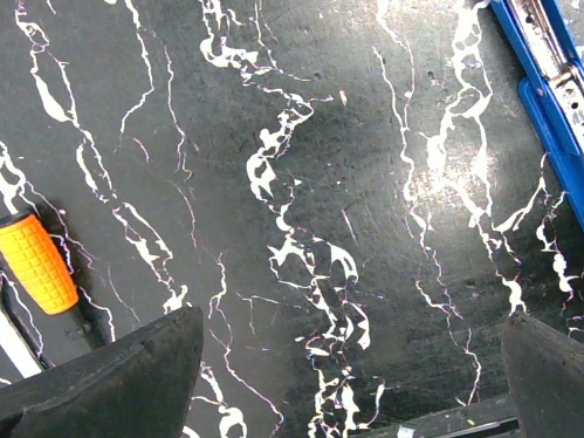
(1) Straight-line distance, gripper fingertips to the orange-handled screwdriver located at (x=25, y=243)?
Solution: 9.6 inches.
